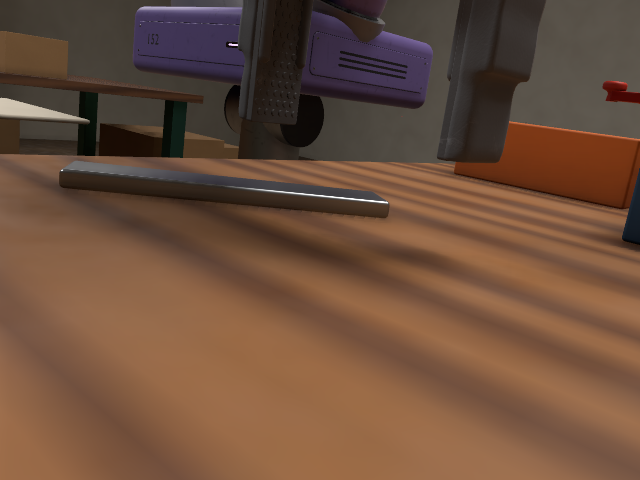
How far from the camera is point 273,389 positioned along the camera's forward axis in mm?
104

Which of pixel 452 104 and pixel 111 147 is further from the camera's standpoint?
pixel 111 147

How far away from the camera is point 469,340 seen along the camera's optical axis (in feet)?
0.46

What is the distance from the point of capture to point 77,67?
6931mm

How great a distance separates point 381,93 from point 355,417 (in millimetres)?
790

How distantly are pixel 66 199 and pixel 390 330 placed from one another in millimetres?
145

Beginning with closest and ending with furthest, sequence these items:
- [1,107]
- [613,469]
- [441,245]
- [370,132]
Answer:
[613,469], [441,245], [1,107], [370,132]

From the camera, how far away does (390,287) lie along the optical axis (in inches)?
6.73

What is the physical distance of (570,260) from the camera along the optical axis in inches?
9.40

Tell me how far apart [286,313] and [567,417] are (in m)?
0.06

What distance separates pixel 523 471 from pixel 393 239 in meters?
0.15

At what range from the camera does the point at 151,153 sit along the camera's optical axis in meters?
4.11

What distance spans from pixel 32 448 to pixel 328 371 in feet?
0.17

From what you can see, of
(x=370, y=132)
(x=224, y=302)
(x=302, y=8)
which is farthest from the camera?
(x=370, y=132)

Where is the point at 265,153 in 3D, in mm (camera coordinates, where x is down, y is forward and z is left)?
(-134, 930, 84)

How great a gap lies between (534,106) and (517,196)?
6536 mm

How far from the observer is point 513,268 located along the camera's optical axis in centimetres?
21.3

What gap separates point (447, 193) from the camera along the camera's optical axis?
38.7 centimetres

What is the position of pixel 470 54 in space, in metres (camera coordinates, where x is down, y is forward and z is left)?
(-0.058, 0.189, -0.047)

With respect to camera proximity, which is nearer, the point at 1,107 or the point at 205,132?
the point at 1,107

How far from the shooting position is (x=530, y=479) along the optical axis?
0.09 metres

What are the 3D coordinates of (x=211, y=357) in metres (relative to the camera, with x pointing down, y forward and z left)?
(0.022, 0.113, 0.020)

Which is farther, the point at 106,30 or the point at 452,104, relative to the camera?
the point at 106,30
